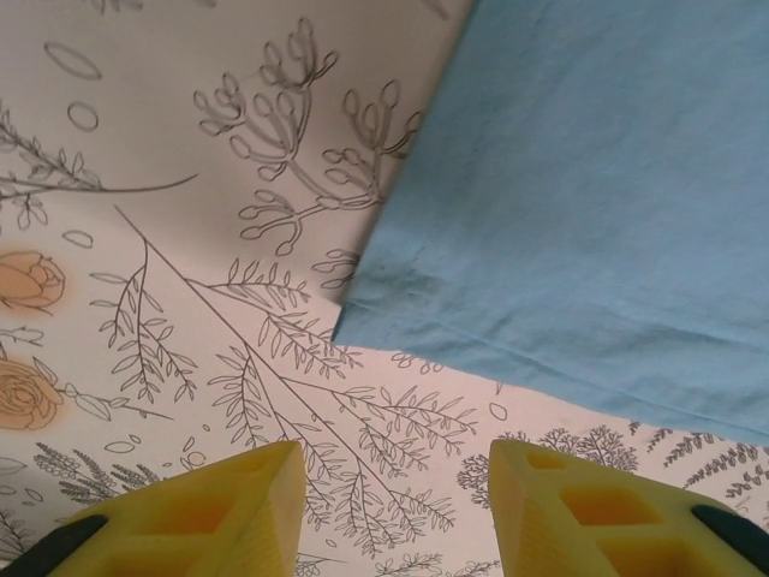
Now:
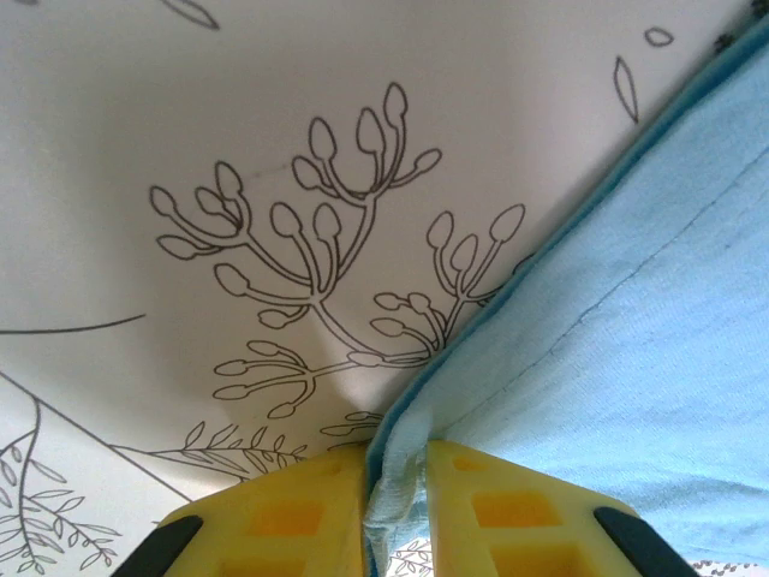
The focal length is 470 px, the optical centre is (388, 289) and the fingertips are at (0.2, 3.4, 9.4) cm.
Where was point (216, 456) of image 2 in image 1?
[249, 290]
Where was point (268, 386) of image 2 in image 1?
[272, 227]
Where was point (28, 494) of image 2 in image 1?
[142, 321]
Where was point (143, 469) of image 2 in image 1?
[206, 302]
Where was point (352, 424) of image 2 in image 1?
[333, 262]
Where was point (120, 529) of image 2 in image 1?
[196, 361]
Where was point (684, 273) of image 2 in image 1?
[536, 105]
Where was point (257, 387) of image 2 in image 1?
[266, 228]
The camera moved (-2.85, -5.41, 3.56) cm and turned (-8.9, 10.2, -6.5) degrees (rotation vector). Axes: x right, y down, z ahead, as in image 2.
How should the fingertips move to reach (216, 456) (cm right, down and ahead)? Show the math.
Match in image 1: (249, 290)
Lens distortion: small
With the camera's turn undone = (249, 290) rotated by (8.9, -10.2, 6.5) degrees = (154, 191)
Parallax in y = 191 - 456 = -265 px
Pixels from centre = 191 - 289 = -98 px
Depth = (focal length * move down - pixels from centre * move ahead) / parallax = (470 * (-5.41) - (-98) * 3.56) / (-265) = (-2542.7 - (-348.88)) / (-265) = -2193.82 / (-265) = 8.3 cm
Right of the camera = (x - centre x) * depth / focal length = (216 - 388) * 8.3 / 470 = -3.0 cm
Down from the camera = (y - centre y) * depth / focal length = (456 - 289) * 8.3 / 470 = 2.9 cm
From the fingertips = (right, down, depth) - fingertips = (-3.0, 2.9, 8.3) - (0.2, 3.4, 9.4) = (-3.2, -0.5, -1.1) cm
Between the fingers? maybe
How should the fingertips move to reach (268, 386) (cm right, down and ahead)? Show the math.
Match in image 1: (272, 227)
Lens distortion: small
With the camera's turn undone = (272, 227) rotated by (8.9, -10.2, 6.5) degrees = (185, 125)
Parallax in y = 125 - 386 = -261 px
Pixels from centre = 125 - 289 = -164 px
Depth = (focal length * move down - pixels from centre * move ahead) / parallax = (470 * (-5.41) - (-164) * 3.56) / (-261) = (-2542.7 - (-583.84)) / (-261) = -1958.86 / (-261) = 7.5 cm
Right of the camera = (x - centre x) * depth / focal length = (268 - 388) * 7.5 / 470 = -1.9 cm
Down from the camera = (y - centre y) * depth / focal length = (386 - 289) * 7.5 / 470 = 1.5 cm
From the fingertips = (right, down, depth) - fingertips = (-1.9, 1.5, 7.5) - (0.2, 3.4, 9.4) = (-2.1, -1.9, -1.9) cm
Between the fingers? no
